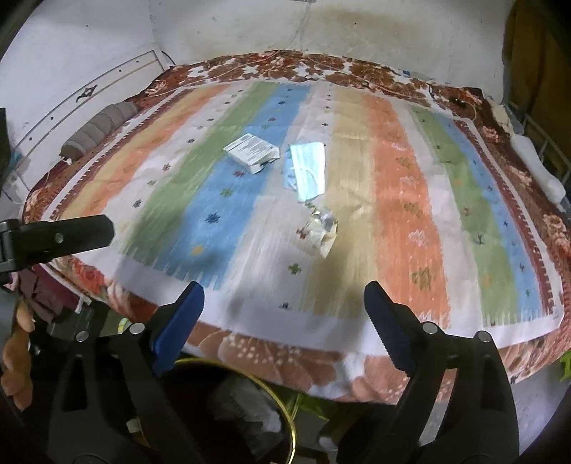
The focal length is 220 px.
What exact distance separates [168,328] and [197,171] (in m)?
0.39

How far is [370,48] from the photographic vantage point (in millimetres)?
753

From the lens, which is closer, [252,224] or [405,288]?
[405,288]

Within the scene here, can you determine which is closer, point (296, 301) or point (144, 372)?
point (144, 372)

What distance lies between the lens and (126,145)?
1.737 feet

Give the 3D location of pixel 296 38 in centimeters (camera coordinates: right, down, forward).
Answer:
(6.6, -95.6, 81.8)

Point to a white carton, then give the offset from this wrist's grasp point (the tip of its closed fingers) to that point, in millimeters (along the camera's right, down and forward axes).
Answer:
[251,152], offset (-62, -179, 278)

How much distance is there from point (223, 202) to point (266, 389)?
29.3cm

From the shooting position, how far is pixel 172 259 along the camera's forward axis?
290 mm

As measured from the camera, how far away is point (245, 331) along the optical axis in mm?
226

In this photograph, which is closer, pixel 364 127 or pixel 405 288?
pixel 405 288

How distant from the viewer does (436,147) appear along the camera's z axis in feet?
1.54

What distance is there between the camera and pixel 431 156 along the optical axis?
1.440 ft

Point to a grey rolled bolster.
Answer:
(96,130)

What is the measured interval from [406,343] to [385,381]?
205 mm

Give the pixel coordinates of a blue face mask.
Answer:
(306, 170)

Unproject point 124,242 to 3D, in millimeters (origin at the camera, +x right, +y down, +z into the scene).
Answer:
(-276, 29, 306)

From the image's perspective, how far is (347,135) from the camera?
0.47 meters

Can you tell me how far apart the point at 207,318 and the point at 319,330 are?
132 millimetres

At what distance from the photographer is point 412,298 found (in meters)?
0.24

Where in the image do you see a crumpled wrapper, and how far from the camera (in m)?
(321,230), 0.296 m
